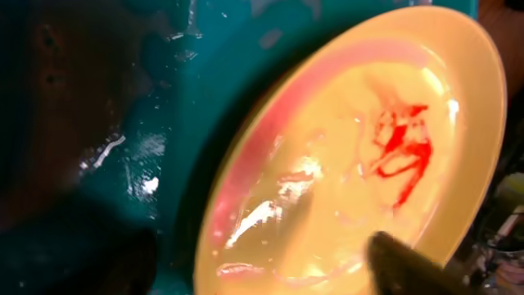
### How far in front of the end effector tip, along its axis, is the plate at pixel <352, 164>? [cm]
4.2 centimetres forward.

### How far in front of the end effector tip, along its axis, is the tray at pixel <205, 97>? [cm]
1.2 centimetres forward.

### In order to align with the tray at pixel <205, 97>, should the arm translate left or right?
Left, judging by the image.

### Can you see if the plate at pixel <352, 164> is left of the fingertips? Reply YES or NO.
NO

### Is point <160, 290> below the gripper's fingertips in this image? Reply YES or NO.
YES.

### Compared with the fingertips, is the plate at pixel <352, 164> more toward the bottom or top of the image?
The plate at pixel <352, 164> is nearer the top of the image than the fingertips.

